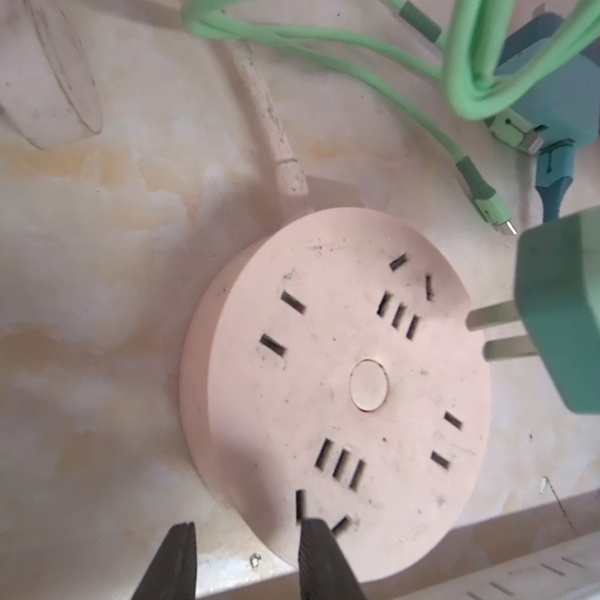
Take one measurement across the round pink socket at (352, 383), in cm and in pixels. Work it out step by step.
True size ~ 10.0 cm
Edges: (229, 507), (458, 278)
Size in pixels = sqrt((458 - 229)**2 + (507 - 278)**2) = 324 px
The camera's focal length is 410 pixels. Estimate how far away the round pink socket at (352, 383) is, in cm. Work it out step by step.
Depth = focal length * true size / size in pixels = 410 * 10.0 / 324 = 12.7 cm
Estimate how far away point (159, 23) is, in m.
0.136
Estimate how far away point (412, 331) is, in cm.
12.9
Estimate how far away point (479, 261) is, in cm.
18.5
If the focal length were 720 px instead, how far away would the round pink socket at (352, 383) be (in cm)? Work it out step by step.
Depth = focal length * true size / size in pixels = 720 * 10.0 / 324 = 22.2 cm
